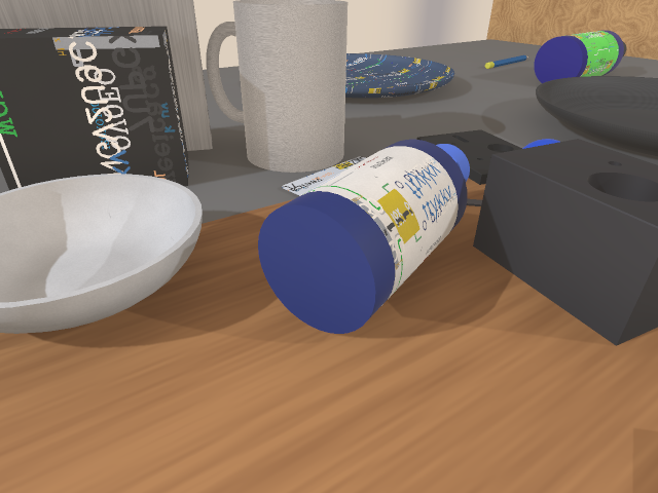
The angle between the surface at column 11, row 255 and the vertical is 54 deg.
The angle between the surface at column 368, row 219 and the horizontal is 36 deg.
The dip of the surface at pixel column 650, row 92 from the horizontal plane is 33 deg.
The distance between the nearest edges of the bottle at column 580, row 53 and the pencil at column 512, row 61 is 4.0 inches.
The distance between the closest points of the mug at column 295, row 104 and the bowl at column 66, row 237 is 4.2 inches.
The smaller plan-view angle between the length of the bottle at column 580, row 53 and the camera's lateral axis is 40 deg.
